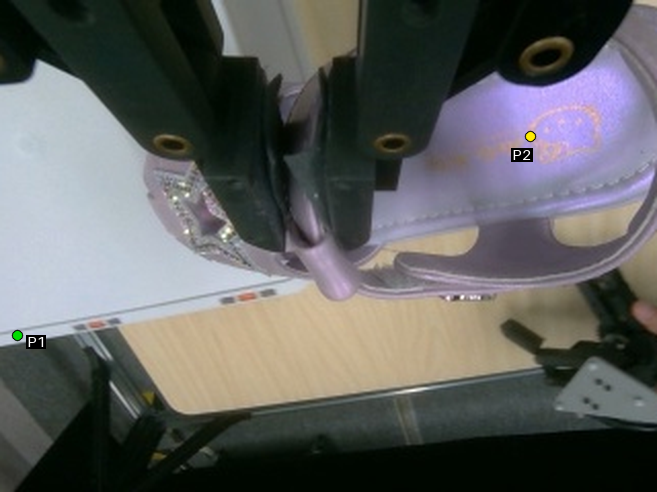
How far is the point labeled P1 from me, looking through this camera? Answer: About 31.4 cm.
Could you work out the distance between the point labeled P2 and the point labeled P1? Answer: They're about 34.1 cm apart.
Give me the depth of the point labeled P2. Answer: Close to 13.5 cm.
